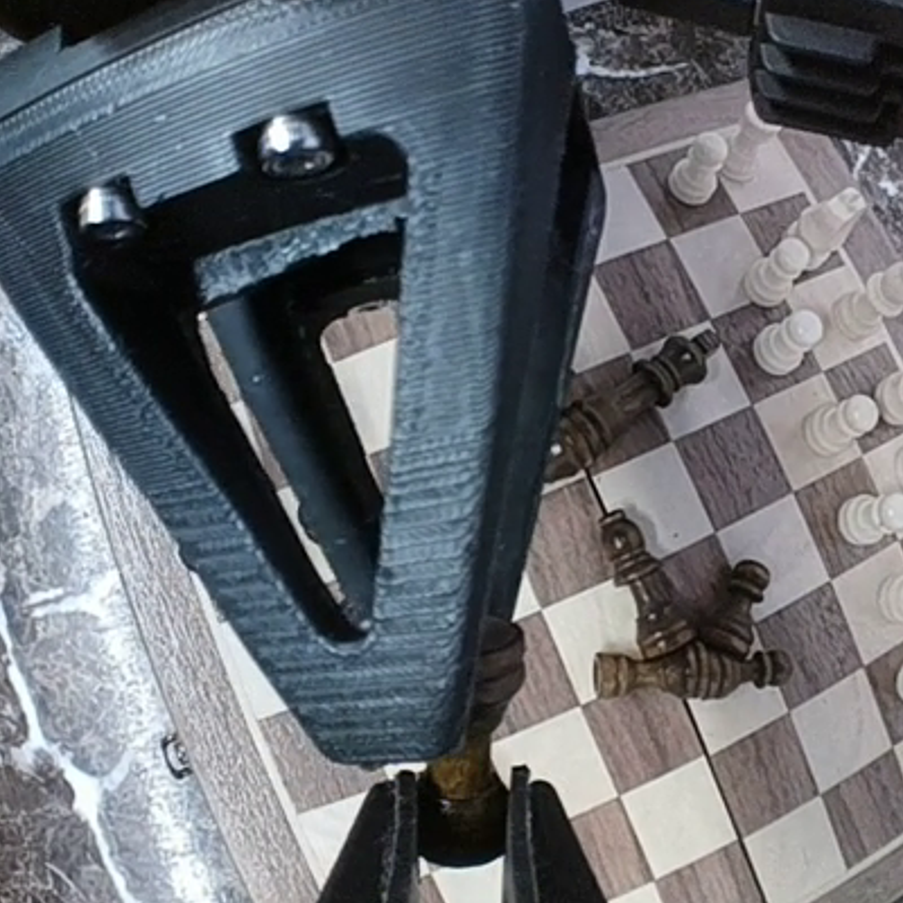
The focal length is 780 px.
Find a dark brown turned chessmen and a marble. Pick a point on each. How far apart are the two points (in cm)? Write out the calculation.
Dark brown turned chessmen: pixel (662, 628), depth: about 20.4 cm
Marble: pixel (34, 825), depth: about 22.0 cm
Difference in the image plane: about 22.3 cm
Depth difference = 22.0 - 20.4 = 1.6 cm
Straight-line distance = sqrt(difference in the image plane^2 + depth difference^2) = sqrt(22.3^2 + 1.6^2) = 22.4 cm
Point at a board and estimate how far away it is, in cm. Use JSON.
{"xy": [752, 825], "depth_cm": 20.2}
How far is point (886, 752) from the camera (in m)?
0.21
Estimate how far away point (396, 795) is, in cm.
8.4
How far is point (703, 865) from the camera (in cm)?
20.0
